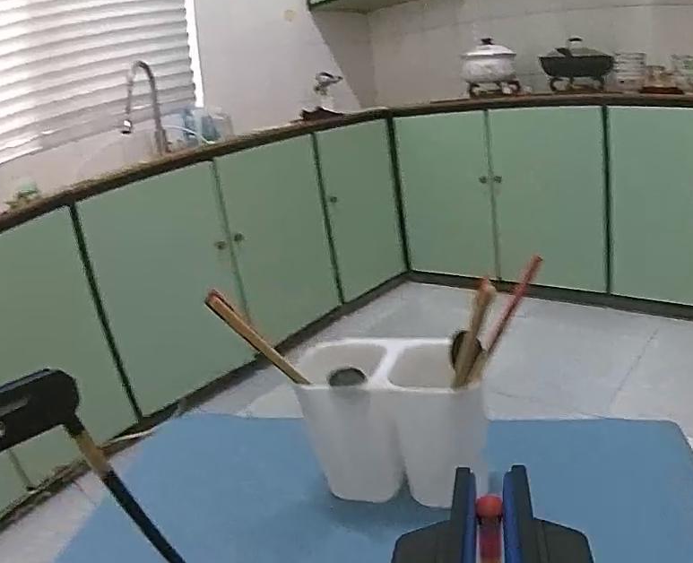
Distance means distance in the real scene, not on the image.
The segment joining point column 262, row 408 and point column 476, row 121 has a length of 1.3m.
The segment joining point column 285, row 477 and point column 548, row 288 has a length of 1.8m.
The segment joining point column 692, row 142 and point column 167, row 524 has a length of 1.7m.
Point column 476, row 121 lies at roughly 2.0m from the camera.
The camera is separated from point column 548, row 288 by 2.0m.
